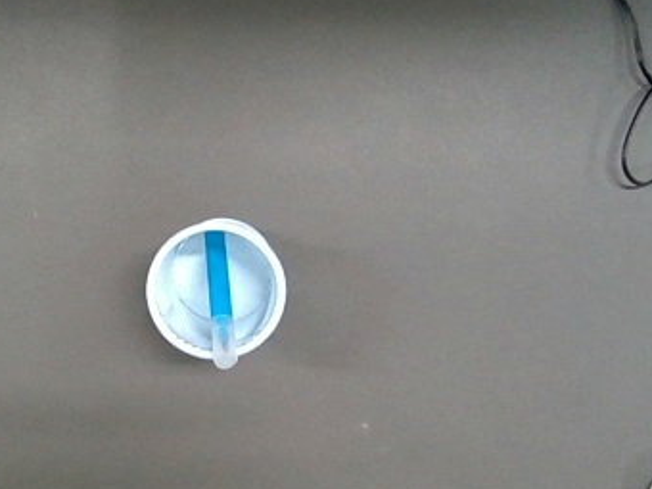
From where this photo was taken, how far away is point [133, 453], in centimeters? Maybe 58.2 centimeters.
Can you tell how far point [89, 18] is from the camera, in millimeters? Close to 562 millimeters.
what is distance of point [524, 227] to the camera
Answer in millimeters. Approximately 592 millimeters.
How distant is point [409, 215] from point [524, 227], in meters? About 0.088 meters.
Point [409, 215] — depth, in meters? Looks like 0.586 meters.
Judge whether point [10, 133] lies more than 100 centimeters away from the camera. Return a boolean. false
